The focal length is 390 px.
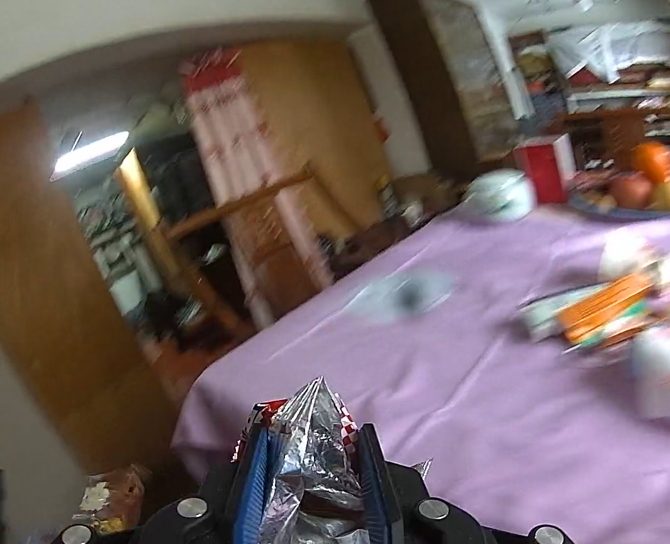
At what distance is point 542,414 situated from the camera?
9.23 inches

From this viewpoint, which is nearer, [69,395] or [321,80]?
[69,395]

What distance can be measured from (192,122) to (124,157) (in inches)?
83.84

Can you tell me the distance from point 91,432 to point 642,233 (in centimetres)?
193.0

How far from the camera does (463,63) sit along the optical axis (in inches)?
96.47

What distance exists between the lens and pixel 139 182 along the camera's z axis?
346.1 centimetres

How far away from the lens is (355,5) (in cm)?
229.5

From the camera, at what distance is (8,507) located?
0.787 metres

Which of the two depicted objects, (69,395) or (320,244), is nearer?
(69,395)

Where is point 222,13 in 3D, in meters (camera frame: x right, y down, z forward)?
(-0.534, -1.347, 1.594)

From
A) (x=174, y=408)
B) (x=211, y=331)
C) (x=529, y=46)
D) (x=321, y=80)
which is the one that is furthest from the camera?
(x=529, y=46)

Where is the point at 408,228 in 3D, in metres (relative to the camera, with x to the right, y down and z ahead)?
(0.441, -0.268, 2.305)

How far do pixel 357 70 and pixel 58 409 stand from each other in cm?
284.9

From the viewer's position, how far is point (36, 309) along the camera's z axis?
126.8 centimetres

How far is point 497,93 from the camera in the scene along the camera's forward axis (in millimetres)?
2859

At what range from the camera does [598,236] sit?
503 millimetres

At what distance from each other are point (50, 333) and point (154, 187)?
8.647 ft

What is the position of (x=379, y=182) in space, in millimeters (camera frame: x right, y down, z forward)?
(318, -651, 2748)

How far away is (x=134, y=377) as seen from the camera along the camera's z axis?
5.016 feet

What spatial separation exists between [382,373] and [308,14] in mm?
2355

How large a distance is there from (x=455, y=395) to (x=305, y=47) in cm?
261.7

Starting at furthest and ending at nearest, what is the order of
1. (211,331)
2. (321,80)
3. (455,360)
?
1. (211,331)
2. (321,80)
3. (455,360)
